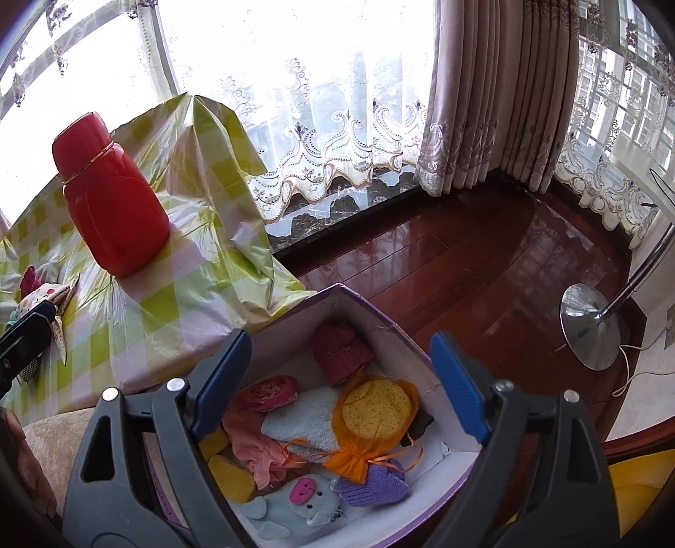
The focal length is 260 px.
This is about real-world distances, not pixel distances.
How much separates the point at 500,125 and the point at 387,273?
998mm

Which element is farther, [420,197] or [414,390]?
[420,197]

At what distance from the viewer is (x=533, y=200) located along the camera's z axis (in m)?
1.276

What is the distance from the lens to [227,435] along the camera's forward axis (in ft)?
0.822

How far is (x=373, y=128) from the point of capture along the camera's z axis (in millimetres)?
954

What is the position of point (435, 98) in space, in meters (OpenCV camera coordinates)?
(0.372, -0.646, 0.830)

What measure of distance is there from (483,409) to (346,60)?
0.960 m

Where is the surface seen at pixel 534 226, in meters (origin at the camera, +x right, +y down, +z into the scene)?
(1.068, -0.198, 1.135)

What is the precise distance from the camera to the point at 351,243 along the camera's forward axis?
1.132 meters

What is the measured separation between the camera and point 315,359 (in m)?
0.309

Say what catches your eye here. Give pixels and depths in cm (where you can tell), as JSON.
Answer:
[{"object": "blue pig plush", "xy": [299, 501]}, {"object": "pale blue towel", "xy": [304, 421], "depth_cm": 24.9}, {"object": "dark red knit hat", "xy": [341, 350], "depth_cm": 29.3}, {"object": "orange mesh bag", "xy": [375, 409]}]

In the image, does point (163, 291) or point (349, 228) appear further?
point (349, 228)

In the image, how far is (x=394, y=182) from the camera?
125.6 centimetres

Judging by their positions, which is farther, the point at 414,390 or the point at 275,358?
the point at 275,358

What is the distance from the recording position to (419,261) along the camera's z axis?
40.94 inches

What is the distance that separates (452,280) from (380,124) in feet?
2.341

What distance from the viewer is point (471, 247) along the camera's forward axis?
1068mm

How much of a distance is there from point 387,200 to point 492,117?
67.1 centimetres
